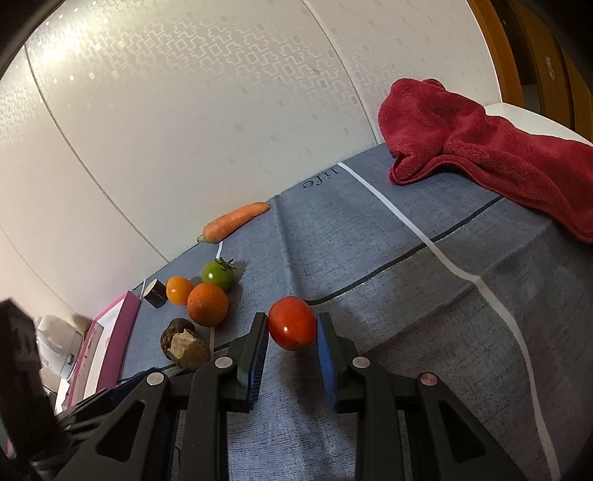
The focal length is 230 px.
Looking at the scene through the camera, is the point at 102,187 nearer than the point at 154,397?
No

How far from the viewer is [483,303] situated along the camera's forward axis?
88 mm

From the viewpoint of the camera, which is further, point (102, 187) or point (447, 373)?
point (102, 187)

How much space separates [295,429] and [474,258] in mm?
151

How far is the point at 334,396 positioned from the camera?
0.221ft

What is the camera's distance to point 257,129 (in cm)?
25.7

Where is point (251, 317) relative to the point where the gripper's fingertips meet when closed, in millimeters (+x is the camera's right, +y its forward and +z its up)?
(-34, 51, -12)

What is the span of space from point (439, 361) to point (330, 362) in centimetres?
6.0

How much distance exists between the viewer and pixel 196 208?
31.0 cm

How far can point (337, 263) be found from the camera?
175 mm

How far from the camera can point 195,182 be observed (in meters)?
0.286

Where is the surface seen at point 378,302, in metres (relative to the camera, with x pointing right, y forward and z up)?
(0.054, 0.134, -0.028)

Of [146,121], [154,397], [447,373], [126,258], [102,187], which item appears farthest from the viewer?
[126,258]

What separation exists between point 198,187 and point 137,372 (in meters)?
0.259

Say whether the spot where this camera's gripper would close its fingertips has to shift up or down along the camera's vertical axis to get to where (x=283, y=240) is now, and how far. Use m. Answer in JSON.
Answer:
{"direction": "up", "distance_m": 0.054}

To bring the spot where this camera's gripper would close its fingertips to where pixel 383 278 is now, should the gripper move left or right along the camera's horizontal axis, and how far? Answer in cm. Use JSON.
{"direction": "right", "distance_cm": 6.0}

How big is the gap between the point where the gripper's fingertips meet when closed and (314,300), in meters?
0.034

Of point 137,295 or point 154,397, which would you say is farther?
point 137,295

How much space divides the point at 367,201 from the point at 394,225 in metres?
0.048

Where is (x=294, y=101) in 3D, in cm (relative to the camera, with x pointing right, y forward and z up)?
(0.3, 24.0, 20.0)

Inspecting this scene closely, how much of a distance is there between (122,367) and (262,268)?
24.8 cm

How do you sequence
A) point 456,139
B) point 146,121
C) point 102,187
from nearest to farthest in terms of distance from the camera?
point 456,139 → point 146,121 → point 102,187

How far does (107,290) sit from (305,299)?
1.517ft

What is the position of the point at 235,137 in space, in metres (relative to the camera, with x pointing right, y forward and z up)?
(-0.073, 0.258, 0.157)

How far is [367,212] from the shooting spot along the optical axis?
19.6 centimetres

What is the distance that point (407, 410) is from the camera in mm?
61

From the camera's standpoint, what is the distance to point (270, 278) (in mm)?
200
